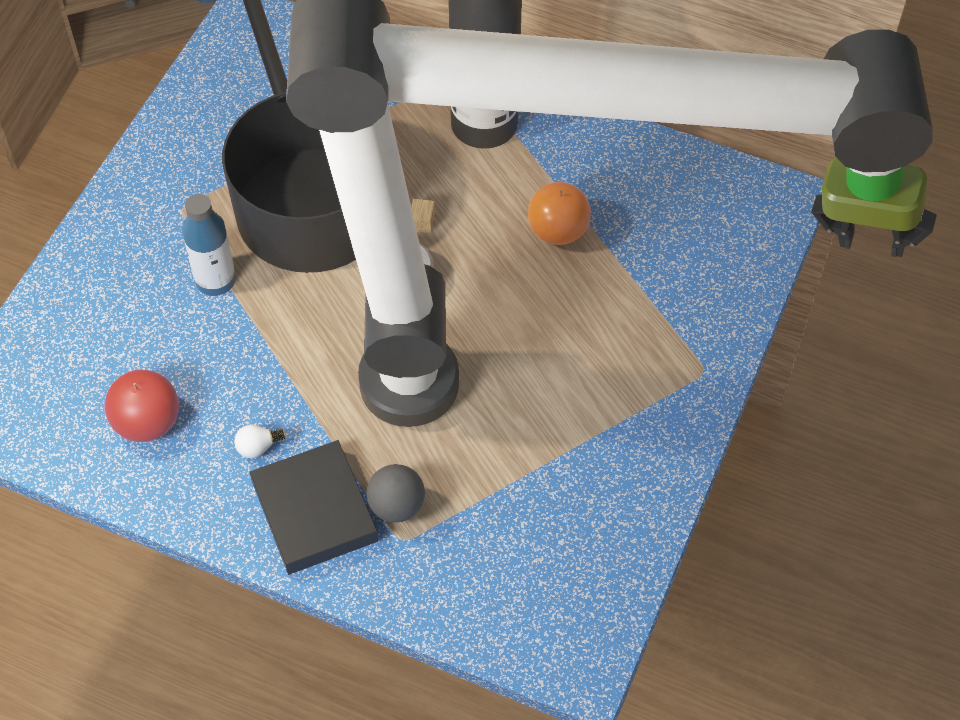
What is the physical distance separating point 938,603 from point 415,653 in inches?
45.03

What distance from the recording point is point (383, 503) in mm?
1855

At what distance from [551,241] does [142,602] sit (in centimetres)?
99.7

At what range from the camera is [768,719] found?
255.1 cm

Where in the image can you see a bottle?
[207,247]

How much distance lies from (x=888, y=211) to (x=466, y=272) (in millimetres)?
599

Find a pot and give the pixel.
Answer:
[283,177]

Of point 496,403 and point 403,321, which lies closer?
point 403,321

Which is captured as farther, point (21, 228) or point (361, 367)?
point (21, 228)

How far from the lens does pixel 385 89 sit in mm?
1476

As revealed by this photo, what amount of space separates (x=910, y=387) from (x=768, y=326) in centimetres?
90.7

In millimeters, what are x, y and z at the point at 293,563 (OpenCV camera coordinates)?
(-205, 224, 1847)

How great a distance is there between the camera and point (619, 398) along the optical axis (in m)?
1.987

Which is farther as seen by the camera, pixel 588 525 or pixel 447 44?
pixel 588 525

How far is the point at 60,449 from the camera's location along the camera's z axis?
194.9 centimetres

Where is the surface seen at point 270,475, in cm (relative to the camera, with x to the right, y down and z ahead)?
(-23.7, 13.1, 190.1)

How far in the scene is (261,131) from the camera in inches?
83.15

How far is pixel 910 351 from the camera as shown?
9.506 ft

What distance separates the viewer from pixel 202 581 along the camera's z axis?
2.668m
